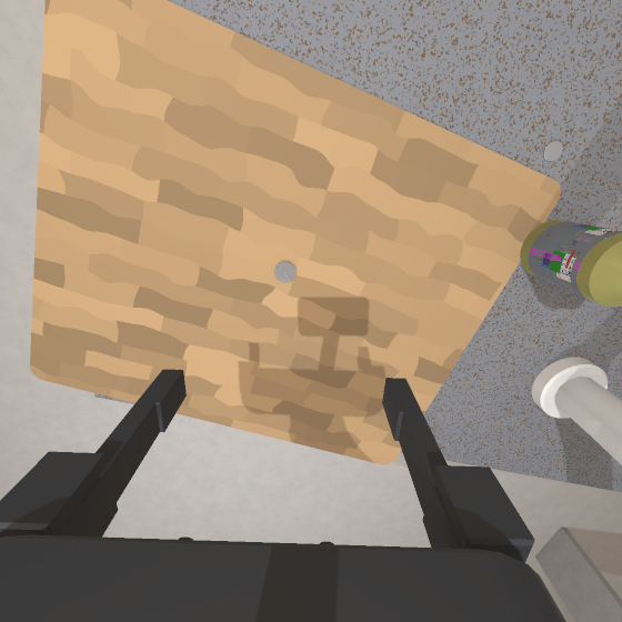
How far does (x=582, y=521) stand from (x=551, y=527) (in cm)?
17.9

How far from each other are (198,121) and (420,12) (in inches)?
8.78

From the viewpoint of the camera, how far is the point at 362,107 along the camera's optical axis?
1.019 ft

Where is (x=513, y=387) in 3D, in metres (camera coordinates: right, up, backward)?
(0.285, -0.107, -0.452)

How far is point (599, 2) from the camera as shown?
0.940ft

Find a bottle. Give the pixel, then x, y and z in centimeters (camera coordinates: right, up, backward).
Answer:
(577,259), at (24.7, 4.8, -29.8)

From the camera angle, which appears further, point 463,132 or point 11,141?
point 11,141

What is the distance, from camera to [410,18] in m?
0.29

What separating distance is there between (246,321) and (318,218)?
0.496ft

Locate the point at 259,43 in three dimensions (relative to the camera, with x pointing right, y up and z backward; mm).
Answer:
(-46, 240, -288)

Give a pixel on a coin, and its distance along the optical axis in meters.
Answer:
(284, 272), 0.371 meters

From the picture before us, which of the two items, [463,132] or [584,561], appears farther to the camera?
[584,561]

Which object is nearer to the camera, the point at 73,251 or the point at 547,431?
the point at 73,251

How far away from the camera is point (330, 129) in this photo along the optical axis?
0.32 m

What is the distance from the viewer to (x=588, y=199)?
13.93 inches

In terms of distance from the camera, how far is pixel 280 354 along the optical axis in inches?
16.38

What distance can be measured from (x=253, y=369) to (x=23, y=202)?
1.20m

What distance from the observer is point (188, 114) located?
30.8 cm

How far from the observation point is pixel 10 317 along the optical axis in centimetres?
124.7
